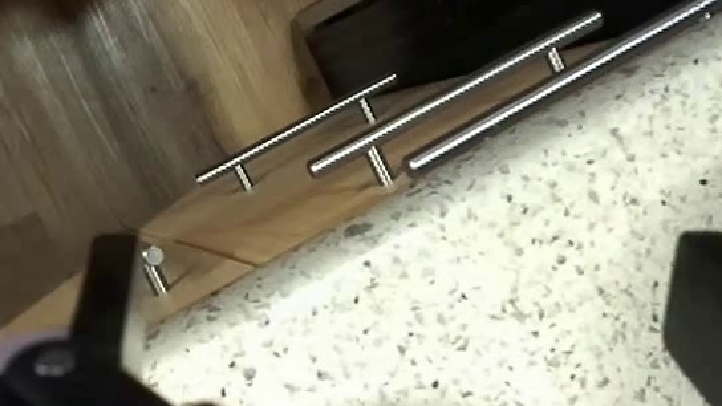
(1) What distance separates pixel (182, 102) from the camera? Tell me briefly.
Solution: Roughly 116.5 centimeters from the viewpoint.
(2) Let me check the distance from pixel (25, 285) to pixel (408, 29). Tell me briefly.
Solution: Approximately 53.1 centimeters.
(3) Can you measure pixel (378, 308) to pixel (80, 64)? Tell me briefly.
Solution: approx 88.2 centimeters
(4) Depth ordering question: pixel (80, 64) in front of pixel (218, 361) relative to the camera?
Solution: No
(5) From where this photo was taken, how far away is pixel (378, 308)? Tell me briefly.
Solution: The depth is 32.4 centimeters.
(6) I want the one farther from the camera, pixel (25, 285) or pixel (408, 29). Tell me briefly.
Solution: That would be pixel (25, 285).
